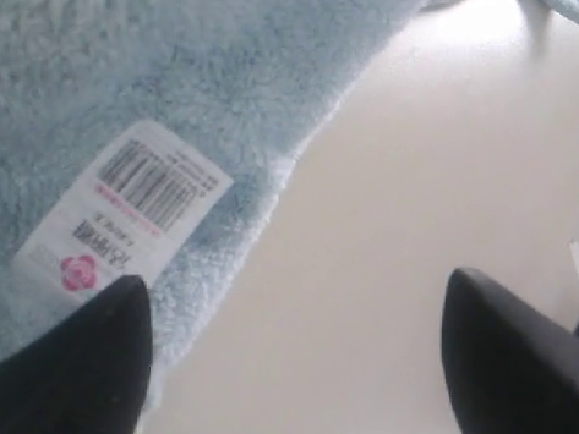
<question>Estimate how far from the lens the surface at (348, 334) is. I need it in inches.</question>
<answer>10.2in</answer>
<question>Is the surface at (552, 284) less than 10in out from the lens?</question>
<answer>No</answer>
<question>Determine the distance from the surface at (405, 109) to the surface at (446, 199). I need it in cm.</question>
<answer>5.6cm</answer>
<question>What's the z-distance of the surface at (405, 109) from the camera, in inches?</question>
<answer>11.7in</answer>
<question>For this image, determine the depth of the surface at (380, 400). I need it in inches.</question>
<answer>10.7in</answer>
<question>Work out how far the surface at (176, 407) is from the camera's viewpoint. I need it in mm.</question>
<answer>197mm</answer>
